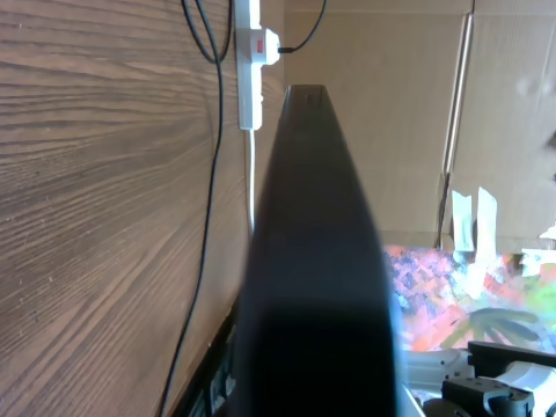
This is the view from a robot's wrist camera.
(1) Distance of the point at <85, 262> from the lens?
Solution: around 27.9 centimeters
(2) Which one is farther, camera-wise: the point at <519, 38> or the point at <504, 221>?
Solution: the point at <504, 221>
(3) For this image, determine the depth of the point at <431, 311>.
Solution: around 110.0 centimeters
